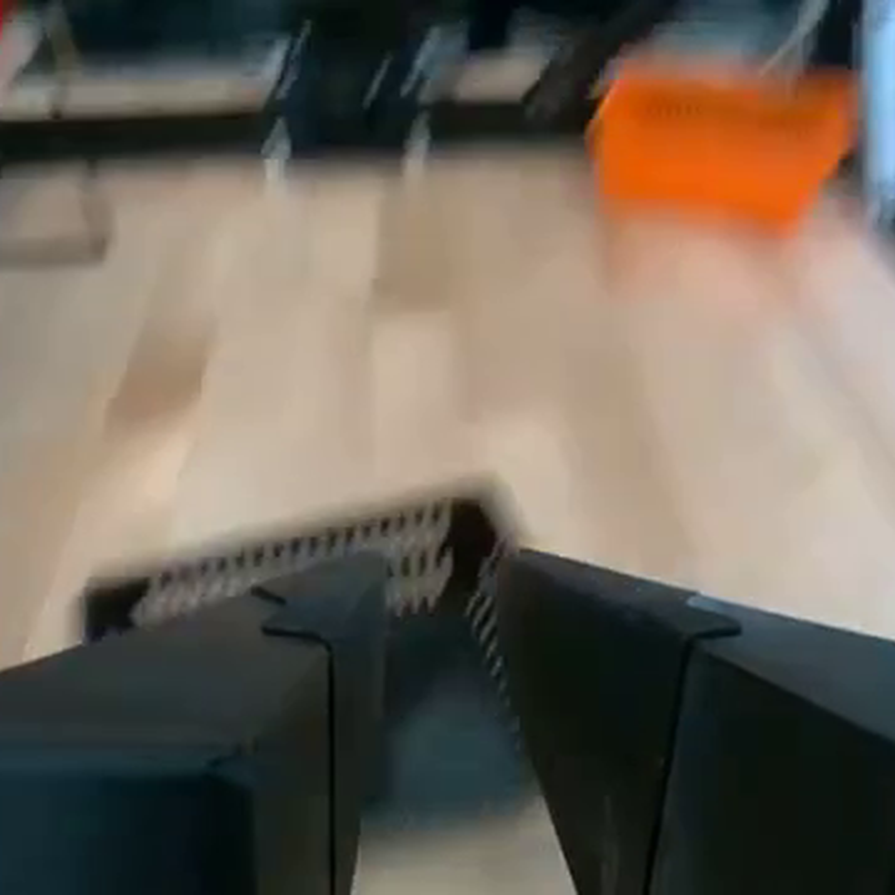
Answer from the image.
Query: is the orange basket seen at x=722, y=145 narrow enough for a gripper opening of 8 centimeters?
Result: no
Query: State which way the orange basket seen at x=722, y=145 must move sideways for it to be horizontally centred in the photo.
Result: left
